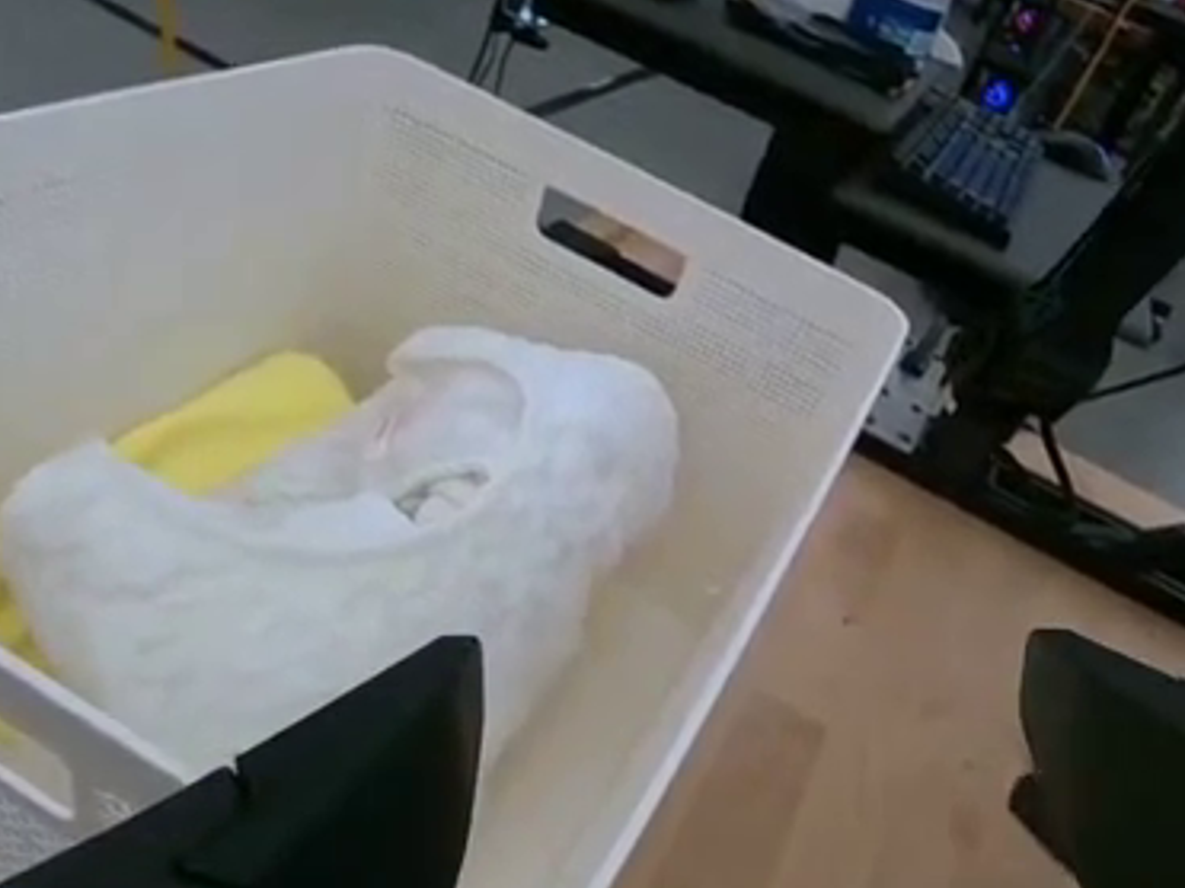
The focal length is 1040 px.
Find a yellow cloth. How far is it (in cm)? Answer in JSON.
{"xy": [282, 397], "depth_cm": 50.4}
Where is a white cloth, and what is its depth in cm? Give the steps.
Location: (439, 522)
Opposite edges: (1, 560), (639, 538)
Size in the image = sqrt((639 - 1)^2 + (560 - 538)^2) = 638 px
True size ≈ 23.7 cm
Distance = focal length * true size / size in the image = 1040 * 23.7 / 638 = 38.6 cm
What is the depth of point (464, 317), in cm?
54.7
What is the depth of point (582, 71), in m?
3.638
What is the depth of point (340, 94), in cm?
48.9
